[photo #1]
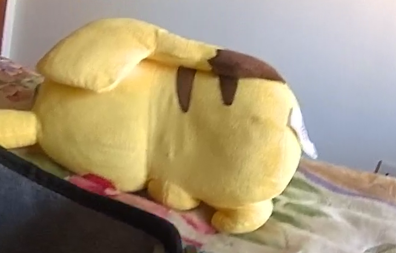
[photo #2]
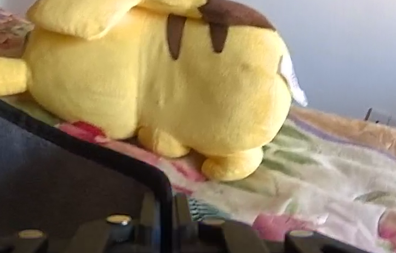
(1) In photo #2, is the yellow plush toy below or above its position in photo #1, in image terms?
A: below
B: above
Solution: B
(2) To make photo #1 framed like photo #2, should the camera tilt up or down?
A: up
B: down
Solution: B
